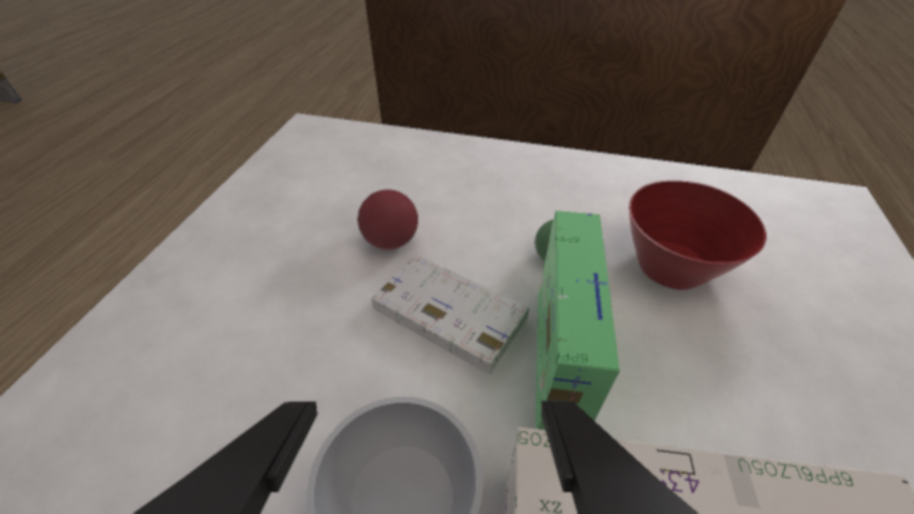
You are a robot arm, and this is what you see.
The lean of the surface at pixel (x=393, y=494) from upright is 90 deg.
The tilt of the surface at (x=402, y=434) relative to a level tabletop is 55 deg.
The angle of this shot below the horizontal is 46 deg.
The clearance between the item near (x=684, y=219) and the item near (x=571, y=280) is 2.1 inches.
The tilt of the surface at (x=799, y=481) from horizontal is 0 deg.
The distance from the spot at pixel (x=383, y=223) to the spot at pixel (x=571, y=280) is 7.3 inches.
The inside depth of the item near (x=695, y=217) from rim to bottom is 2.2 inches.
